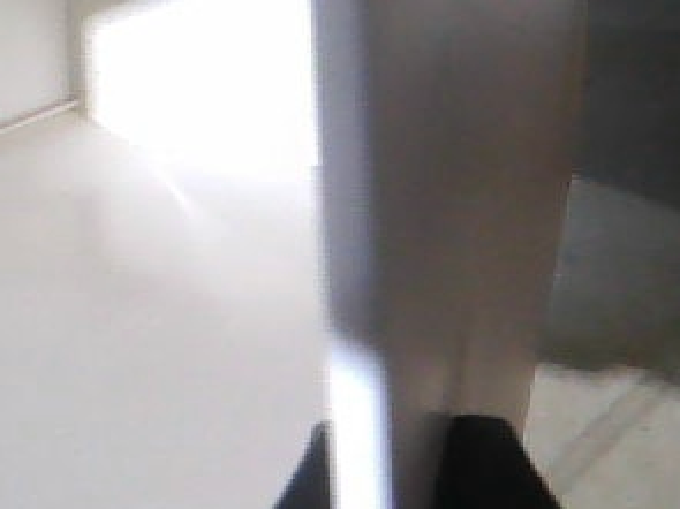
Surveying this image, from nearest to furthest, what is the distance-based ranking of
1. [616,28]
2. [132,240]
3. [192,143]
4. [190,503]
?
[190,503]
[132,240]
[192,143]
[616,28]

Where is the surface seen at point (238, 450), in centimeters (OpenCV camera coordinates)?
(-2.9, 5.6, 33.0)

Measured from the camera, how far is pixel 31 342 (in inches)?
15.05

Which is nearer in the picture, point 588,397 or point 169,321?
point 169,321

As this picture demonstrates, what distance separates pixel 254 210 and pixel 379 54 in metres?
0.445

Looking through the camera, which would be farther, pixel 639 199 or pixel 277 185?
pixel 639 199

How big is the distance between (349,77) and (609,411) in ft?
2.268

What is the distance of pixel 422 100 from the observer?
0.347ft

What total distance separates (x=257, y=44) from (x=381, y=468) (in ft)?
1.720

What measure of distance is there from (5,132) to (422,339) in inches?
17.88

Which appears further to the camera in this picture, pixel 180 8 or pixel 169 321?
pixel 180 8

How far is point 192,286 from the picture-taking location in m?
0.450

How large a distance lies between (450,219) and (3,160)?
16.63 inches

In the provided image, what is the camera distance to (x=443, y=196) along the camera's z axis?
121 mm

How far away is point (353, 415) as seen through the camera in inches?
3.51

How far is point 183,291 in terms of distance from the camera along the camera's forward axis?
44.4 cm

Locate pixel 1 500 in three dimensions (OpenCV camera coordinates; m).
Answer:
(-0.085, 0.062, 0.297)

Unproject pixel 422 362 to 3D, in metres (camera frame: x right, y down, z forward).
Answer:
(0.008, 0.010, 0.107)

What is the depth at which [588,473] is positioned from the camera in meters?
0.753

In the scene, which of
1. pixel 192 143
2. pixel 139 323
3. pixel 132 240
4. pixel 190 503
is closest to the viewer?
pixel 190 503

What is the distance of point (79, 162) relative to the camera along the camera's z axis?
543 mm

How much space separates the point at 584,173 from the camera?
0.719 meters

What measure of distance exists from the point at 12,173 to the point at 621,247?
0.385m
